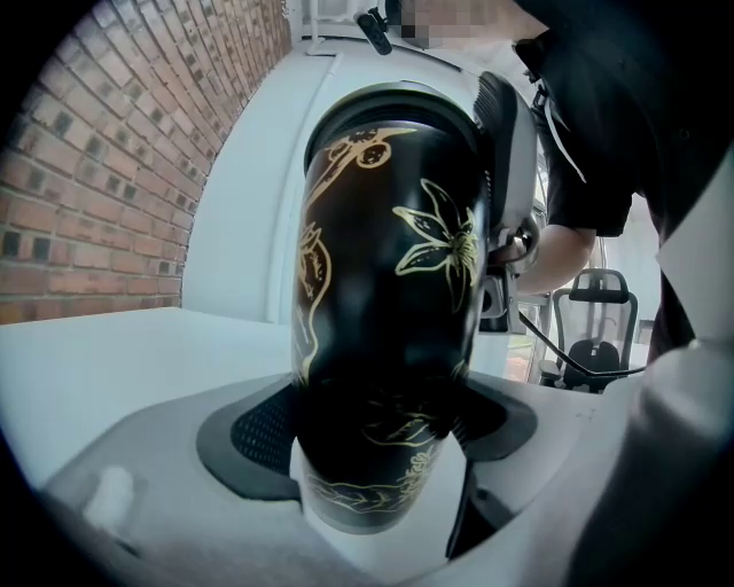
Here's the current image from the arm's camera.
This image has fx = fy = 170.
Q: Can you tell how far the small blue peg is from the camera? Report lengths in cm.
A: Not visible.
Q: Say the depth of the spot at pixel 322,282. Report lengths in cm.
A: 6.8 cm.
